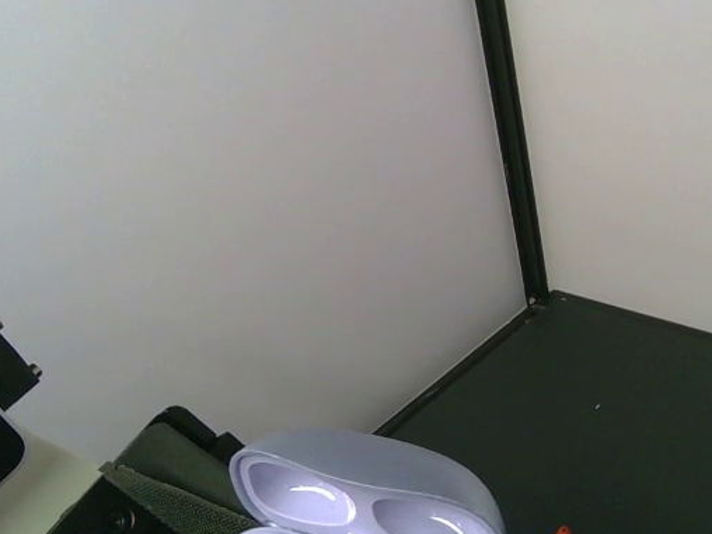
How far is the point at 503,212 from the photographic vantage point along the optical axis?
37.15 inches

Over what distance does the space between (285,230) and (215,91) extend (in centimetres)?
16.9

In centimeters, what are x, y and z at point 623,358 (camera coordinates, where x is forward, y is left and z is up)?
(77.4, -35.7, -12.2)

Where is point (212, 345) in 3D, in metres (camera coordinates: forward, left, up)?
(0.692, 0.156, -0.087)

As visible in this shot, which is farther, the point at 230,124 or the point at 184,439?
the point at 230,124

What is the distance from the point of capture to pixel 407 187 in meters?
0.816

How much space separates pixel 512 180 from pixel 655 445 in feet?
1.476

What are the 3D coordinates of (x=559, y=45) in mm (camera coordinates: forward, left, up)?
(769, -268, 290)

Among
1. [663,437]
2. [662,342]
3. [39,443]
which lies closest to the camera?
[39,443]

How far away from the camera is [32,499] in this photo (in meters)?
0.171

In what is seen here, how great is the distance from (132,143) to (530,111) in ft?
1.777

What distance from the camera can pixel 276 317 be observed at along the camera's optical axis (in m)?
0.734

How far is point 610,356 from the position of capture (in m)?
0.786

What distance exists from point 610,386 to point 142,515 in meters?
0.688

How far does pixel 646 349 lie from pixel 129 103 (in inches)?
26.77

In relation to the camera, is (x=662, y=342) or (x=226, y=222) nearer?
(x=226, y=222)

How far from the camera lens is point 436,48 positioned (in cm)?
79.6

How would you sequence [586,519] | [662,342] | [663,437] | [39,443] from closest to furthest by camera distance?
[39,443] < [586,519] < [663,437] < [662,342]

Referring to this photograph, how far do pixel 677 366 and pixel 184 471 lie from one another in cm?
72.6

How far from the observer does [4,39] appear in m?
0.527

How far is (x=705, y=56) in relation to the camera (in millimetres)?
626

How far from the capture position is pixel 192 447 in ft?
0.585

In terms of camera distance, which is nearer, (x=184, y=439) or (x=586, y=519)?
(x=184, y=439)
